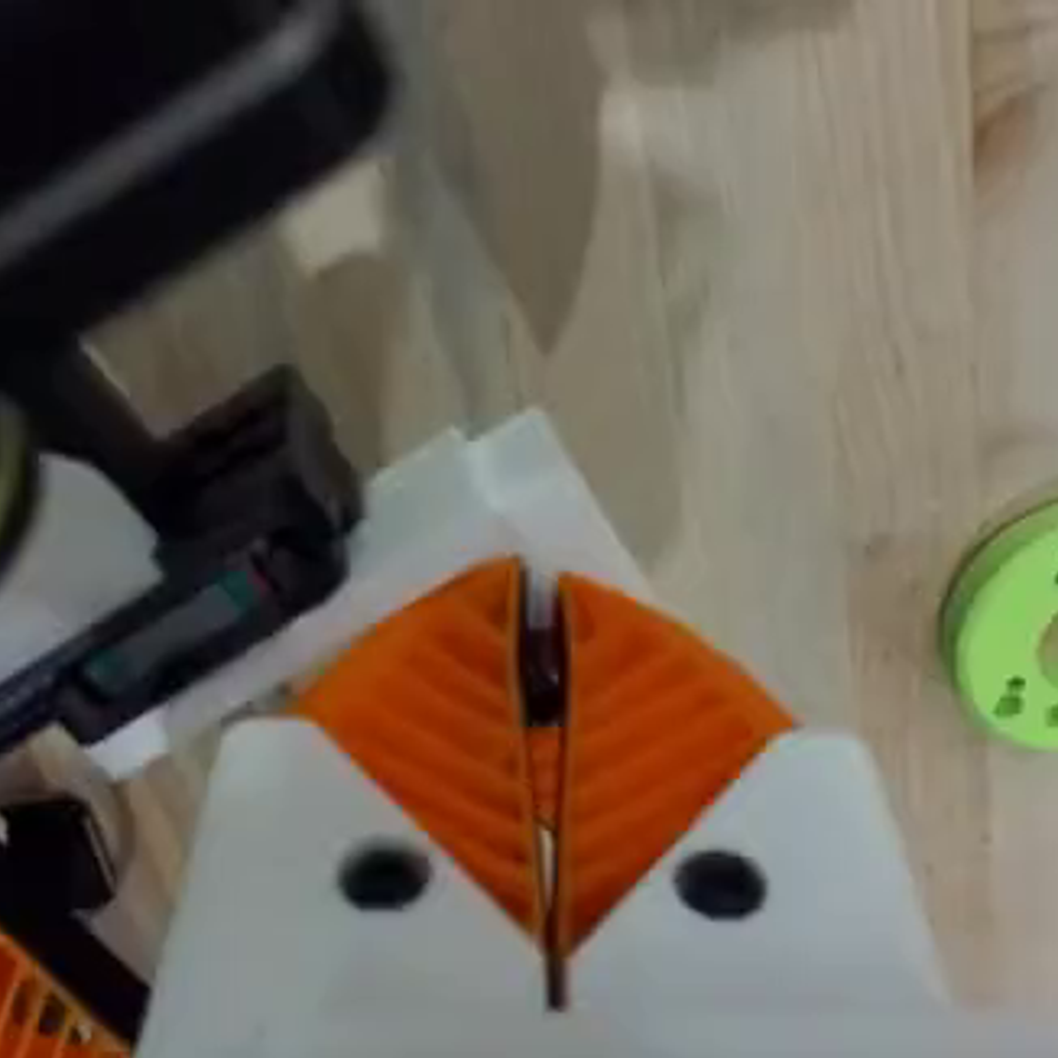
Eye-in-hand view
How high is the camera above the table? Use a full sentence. The camera is 34.0 centimetres above the table.
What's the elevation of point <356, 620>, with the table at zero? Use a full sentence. Measured up from the table, point <356, 620> is at 18.4 centimetres.
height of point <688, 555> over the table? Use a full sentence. Measured up from the table, point <688, 555> is at 0.0 centimetres.
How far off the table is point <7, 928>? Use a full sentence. Relative to the table, the height of point <7, 928> is 17.3 centimetres.
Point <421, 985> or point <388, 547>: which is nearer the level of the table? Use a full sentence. The one that's lower is point <388, 547>.
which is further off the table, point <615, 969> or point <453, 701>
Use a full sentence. Of point <615, 969> and point <453, 701>, point <615, 969> is higher.
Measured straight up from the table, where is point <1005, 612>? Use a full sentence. Measured up from the table, point <1005, 612> is at 2.2 centimetres.
